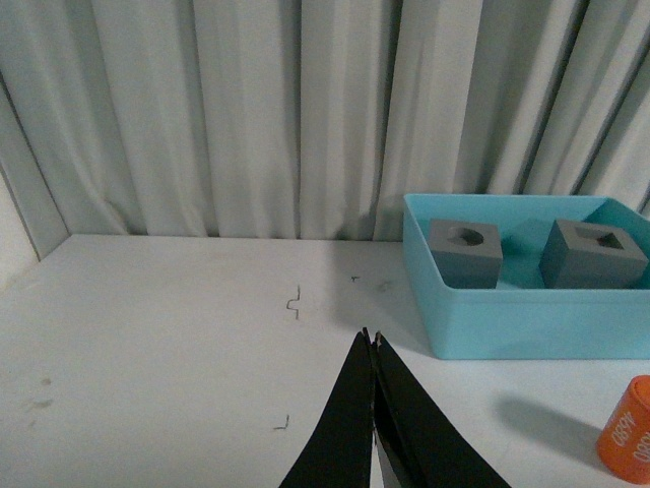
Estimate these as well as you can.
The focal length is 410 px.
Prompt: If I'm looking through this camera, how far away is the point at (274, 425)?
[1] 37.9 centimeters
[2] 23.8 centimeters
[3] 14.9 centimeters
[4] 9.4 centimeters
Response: 1

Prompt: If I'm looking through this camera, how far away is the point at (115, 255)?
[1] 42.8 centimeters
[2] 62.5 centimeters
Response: 2

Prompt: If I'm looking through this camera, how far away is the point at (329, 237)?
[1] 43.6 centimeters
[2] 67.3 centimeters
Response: 2

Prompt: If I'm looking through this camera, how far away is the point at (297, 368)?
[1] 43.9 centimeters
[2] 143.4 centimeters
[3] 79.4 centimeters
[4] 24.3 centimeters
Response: 1

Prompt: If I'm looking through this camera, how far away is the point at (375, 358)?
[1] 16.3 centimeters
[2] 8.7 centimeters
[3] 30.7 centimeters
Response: 2

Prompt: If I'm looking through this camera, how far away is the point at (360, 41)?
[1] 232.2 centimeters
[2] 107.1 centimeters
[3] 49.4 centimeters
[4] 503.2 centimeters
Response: 3

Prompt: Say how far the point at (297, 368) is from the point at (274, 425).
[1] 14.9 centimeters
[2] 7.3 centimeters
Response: 2

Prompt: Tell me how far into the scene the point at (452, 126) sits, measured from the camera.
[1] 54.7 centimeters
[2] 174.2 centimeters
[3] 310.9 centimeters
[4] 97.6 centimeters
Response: 1

